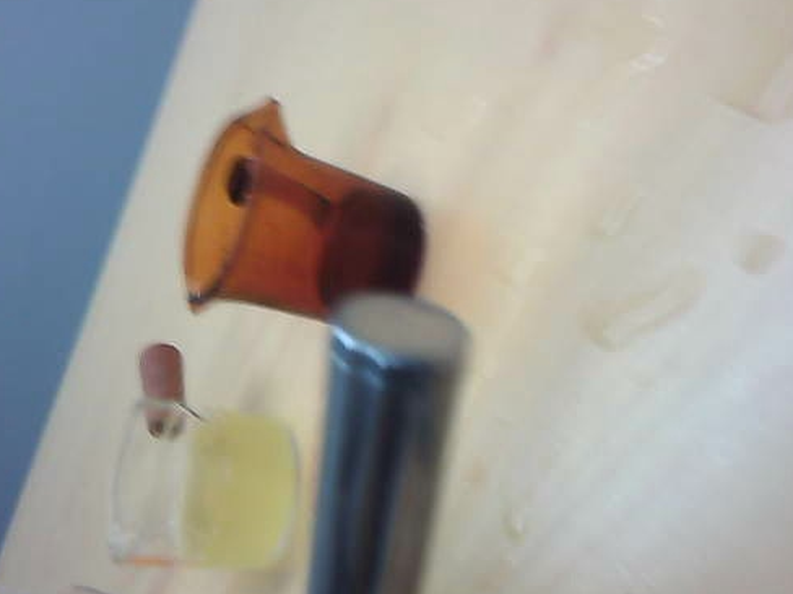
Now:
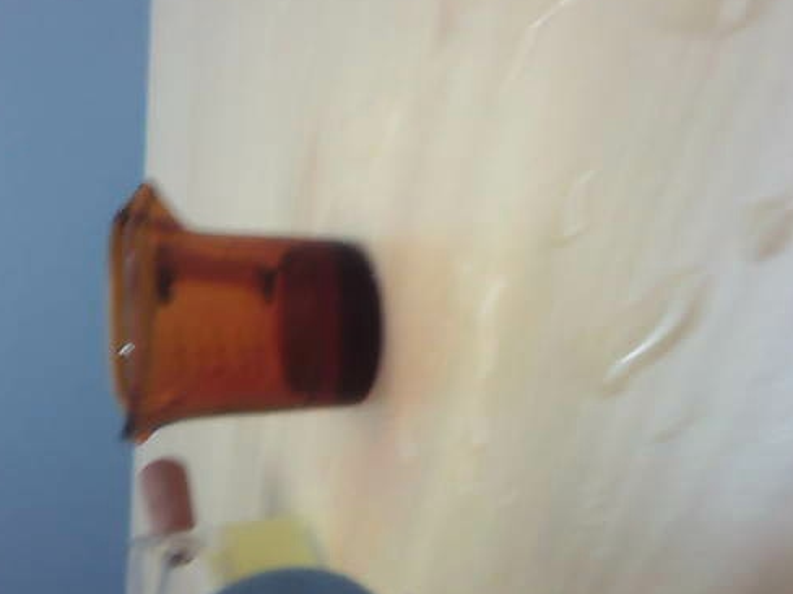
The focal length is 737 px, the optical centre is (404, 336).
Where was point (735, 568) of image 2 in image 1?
[670, 475]
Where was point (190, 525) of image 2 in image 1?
[182, 402]
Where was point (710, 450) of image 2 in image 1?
[674, 394]
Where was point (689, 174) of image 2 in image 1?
[711, 206]
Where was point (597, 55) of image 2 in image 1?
[666, 107]
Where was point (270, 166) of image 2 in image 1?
[333, 117]
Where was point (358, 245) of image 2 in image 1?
[411, 203]
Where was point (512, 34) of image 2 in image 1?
[602, 73]
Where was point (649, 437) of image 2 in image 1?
[630, 382]
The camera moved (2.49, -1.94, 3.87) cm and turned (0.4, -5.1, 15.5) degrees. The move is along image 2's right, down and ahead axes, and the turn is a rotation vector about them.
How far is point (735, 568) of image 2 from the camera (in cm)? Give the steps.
Match in image 1: (670, 475)
Lens distortion: small
Without the rotation = (670, 475) rotated by (-0.4, 5.1, -15.5) degrees = (776, 398)
Disparity in y = 398 - 568 = -170 px
Pixels from centre = 398 - 336 = 62 px
Depth = (focal length * move down - pixels from centre * move ahead) / disparity = (737 * (-1.94) - 62 * 3.87) / (-170) = (-1429.78 - 239.94) / (-170) = -1669.72 / (-170) = 9.8 cm
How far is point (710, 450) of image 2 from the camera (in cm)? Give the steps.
Match in image 1: (674, 394)
Lens distortion: small
Without the rotation = (674, 394) rotated by (-0.4, 5.1, -15.5) degrees = (757, 315)
Disparity in y = 315 - 450 = -135 px
Pixels from centre = 315 - 336 = -21 px
Depth = (focal length * move down - pixels from centre * move ahead) / disparity = (737 * (-1.94) - (-21) * 3.87) / (-135) = (-1429.78 - (-81.27)) / (-135) = -1348.51 / (-135) = 10.0 cm
